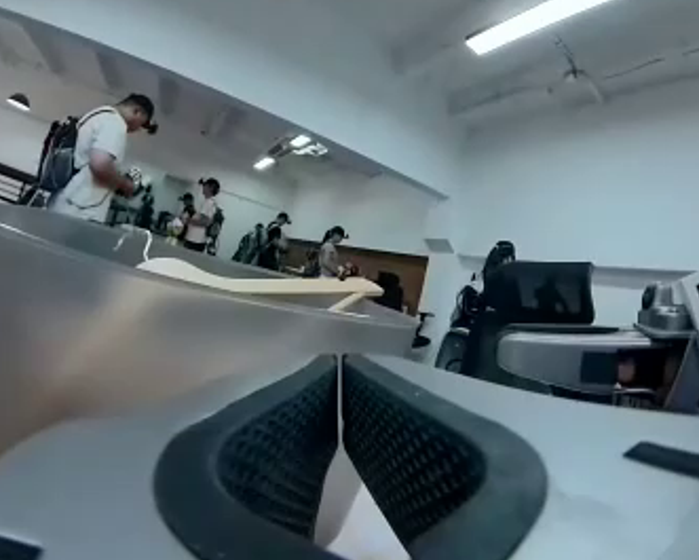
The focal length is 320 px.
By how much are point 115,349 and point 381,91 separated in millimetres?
3810

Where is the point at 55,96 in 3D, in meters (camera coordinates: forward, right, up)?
(4.280, -6.026, 3.387)

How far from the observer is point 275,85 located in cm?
264.8

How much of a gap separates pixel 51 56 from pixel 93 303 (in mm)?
8052

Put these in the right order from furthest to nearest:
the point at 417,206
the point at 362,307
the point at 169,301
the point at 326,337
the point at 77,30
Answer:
the point at 417,206 → the point at 77,30 → the point at 362,307 → the point at 326,337 → the point at 169,301

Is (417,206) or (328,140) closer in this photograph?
(328,140)

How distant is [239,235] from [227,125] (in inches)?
82.71

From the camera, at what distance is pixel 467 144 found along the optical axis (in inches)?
156.91

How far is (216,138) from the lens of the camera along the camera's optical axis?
17.536 feet

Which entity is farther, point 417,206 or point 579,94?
point 417,206

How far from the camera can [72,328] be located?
0.14 m

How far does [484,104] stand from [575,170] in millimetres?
1368

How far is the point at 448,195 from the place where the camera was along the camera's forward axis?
3.99m

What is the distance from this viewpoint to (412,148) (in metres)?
3.58

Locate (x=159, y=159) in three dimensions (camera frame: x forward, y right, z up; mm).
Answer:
(5040, -3541, 2099)

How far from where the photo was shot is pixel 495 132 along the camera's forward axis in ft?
12.01

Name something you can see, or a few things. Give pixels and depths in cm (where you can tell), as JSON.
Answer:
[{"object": "container", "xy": [85, 351], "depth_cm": 14.8}, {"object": "hanger", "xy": [227, 284]}]

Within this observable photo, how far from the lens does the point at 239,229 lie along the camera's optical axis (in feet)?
18.90
